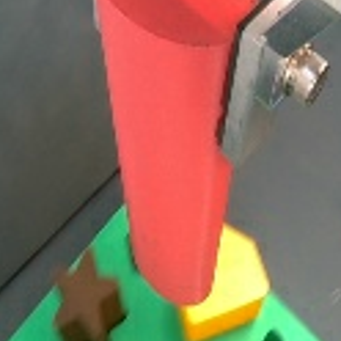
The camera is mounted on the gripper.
Relative to the camera, the spot at pixel (191,136) sits at a depth of 0.145 m.
Between the spot at pixel (295,191) and the spot at pixel (312,23), the one that lies farther from the camera is the spot at pixel (295,191).
The camera is separated from the spot at pixel (290,213) by 0.471 m.
The spot at pixel (300,171) lies at a distance from the spot at pixel (290,213) of about 0.044 m.
Of the spot at pixel (221,174) and the spot at pixel (323,237), the one in front from the camera's view is the spot at pixel (221,174).
The photo places the spot at pixel (300,171) at a depth of 0.493 m.
